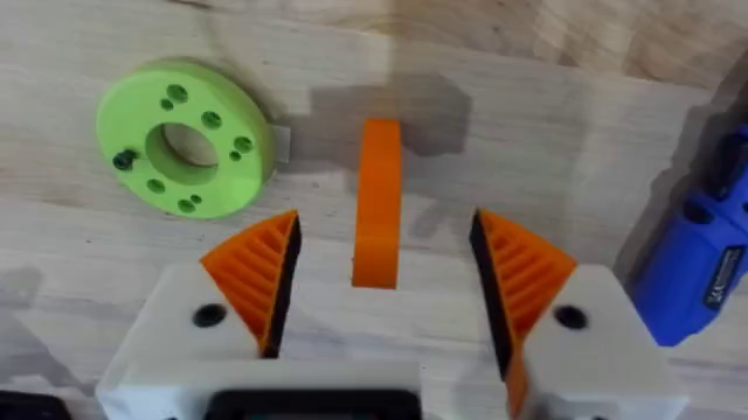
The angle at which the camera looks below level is 53 degrees.
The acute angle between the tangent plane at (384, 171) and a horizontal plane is 75 degrees.
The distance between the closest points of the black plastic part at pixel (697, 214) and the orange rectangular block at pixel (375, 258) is 16.3 cm.
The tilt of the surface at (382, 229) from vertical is 42 degrees.
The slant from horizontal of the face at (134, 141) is 4 degrees.
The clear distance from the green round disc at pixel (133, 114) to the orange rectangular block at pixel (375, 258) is 4.9 cm.
